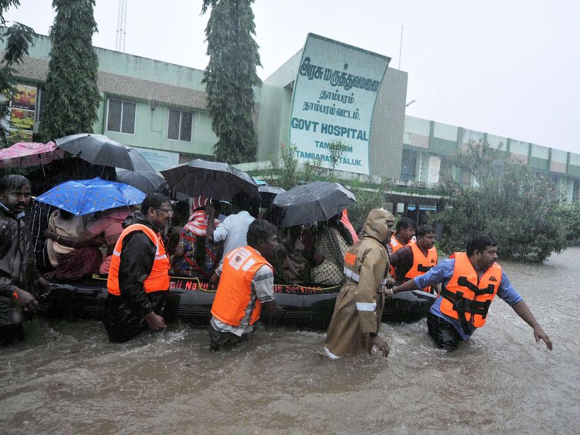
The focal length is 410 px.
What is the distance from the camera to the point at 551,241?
1388 cm

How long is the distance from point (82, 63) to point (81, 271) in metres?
11.9

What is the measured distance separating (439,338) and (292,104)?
36.9ft

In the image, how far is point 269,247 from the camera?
11.9ft

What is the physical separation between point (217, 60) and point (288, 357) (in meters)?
14.2

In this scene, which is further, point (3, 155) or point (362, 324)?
point (3, 155)

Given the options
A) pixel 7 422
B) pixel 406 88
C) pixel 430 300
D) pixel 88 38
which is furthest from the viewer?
pixel 406 88

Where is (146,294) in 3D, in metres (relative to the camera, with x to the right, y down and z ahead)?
(-1.28, 0.68, 3.60)

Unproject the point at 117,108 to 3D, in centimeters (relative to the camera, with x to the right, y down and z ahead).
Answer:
(-667, -422, 1565)

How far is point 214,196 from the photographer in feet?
17.9

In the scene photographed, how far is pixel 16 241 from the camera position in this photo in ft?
11.4

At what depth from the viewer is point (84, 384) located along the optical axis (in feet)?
10.8

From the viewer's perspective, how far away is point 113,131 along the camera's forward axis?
15656mm

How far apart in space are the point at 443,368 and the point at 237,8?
52.9 feet

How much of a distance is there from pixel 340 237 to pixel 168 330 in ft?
7.41

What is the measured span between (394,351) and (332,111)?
11.9 m

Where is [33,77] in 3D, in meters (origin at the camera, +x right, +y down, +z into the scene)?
(-8.96, -4.88, 14.16)

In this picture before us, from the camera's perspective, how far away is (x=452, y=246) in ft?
49.2

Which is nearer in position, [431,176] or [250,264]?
[250,264]

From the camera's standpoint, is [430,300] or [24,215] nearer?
[24,215]

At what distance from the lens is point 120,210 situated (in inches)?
184

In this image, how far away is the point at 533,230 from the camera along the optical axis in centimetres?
1416

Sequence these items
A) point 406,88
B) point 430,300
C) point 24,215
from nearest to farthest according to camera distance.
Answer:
point 24,215 < point 430,300 < point 406,88
